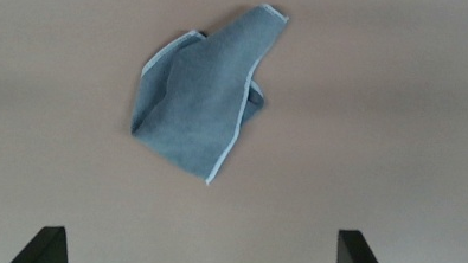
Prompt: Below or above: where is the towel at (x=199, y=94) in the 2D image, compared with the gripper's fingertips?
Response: In the 2D image, the towel at (x=199, y=94) is above the gripper's fingertips.

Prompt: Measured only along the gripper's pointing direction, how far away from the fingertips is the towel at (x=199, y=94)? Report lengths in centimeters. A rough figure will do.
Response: The towel at (x=199, y=94): 32 centimeters.

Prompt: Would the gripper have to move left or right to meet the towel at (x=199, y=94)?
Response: Left for the towel at (x=199, y=94).

